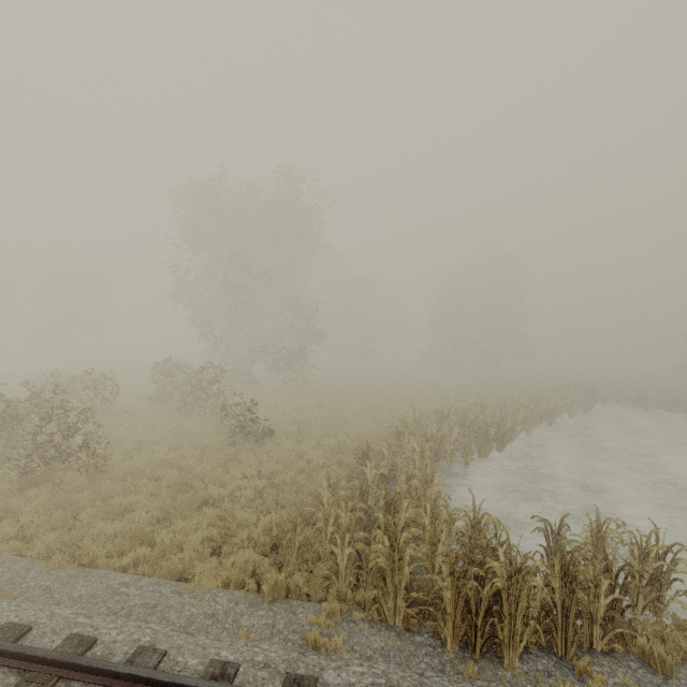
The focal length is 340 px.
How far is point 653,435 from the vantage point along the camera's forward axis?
21.9m

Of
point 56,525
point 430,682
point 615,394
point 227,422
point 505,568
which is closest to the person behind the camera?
point 430,682

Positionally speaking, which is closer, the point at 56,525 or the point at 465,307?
the point at 56,525

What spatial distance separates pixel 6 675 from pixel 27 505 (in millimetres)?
5467

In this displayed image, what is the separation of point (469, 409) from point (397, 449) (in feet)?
18.6

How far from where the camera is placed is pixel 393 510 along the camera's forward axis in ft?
25.2

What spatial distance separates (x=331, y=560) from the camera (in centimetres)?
644

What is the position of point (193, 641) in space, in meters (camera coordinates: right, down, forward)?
(-2.12, 4.22, 4.87)

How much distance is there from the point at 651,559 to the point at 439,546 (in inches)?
161

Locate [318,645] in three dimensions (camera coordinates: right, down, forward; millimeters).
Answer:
(-369, 4422, 5027)

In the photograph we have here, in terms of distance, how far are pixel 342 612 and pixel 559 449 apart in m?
16.2

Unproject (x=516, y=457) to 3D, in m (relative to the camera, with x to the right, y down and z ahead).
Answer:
(7.92, 5.22, 15.69)

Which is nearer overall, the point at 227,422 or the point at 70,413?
the point at 70,413

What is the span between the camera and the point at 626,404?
32031 millimetres

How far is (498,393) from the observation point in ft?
101

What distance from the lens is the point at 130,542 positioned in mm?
7234

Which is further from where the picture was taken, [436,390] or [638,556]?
[436,390]

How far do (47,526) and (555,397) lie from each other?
27.9 meters

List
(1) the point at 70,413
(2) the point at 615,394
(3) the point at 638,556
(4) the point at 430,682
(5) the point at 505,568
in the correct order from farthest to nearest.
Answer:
1. (2) the point at 615,394
2. (1) the point at 70,413
3. (3) the point at 638,556
4. (5) the point at 505,568
5. (4) the point at 430,682

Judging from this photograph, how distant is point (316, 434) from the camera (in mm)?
15742

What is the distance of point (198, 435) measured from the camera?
1523 centimetres
